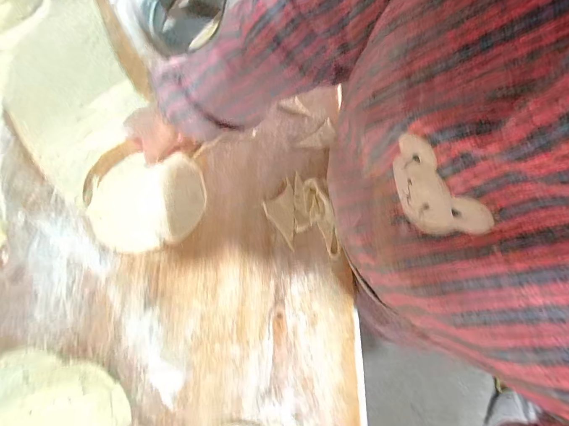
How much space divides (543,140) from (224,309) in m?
0.377

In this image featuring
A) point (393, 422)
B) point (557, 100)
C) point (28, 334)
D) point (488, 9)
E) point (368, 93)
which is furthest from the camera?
point (393, 422)

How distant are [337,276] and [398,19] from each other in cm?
30.1

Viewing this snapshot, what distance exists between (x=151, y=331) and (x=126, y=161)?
0.244 metres

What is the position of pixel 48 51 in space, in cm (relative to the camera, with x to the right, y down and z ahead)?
(-39.6, -27.2, 53.9)

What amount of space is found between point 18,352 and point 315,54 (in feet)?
1.592

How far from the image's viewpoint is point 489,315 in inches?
7.07

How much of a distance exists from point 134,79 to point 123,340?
0.405m

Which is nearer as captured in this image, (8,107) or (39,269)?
(39,269)

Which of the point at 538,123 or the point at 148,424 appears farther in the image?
the point at 148,424

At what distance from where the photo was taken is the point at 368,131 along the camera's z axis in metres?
0.227

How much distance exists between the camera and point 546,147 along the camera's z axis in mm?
117

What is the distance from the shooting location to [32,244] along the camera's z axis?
0.438 meters

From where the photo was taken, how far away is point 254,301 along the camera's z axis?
42.0 cm

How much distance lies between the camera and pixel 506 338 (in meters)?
0.170

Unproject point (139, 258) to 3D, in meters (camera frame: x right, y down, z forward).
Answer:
(-0.196, 0.062, 0.434)

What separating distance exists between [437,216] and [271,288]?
0.266 metres

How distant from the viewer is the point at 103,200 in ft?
1.504

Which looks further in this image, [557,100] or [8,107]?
[8,107]

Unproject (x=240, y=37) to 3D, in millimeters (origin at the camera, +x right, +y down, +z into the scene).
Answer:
(-43, -170, 311)

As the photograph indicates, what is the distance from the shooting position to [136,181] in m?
0.464

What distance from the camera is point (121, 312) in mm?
415

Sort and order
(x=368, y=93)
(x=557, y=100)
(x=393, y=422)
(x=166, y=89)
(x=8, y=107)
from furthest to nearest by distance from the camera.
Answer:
(x=393, y=422)
(x=8, y=107)
(x=166, y=89)
(x=368, y=93)
(x=557, y=100)
